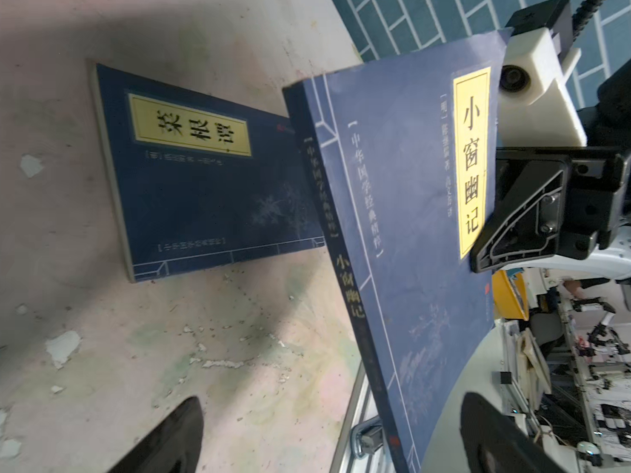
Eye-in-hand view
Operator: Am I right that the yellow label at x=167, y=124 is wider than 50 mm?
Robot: no
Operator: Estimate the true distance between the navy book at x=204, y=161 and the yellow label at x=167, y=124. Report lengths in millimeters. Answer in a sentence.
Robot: The estimated distance from the yellow label at x=167, y=124 to the navy book at x=204, y=161 is 33 mm.
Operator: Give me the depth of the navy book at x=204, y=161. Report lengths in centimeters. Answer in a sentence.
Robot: The z-distance from the camera to the navy book at x=204, y=161 is 22.7 cm.
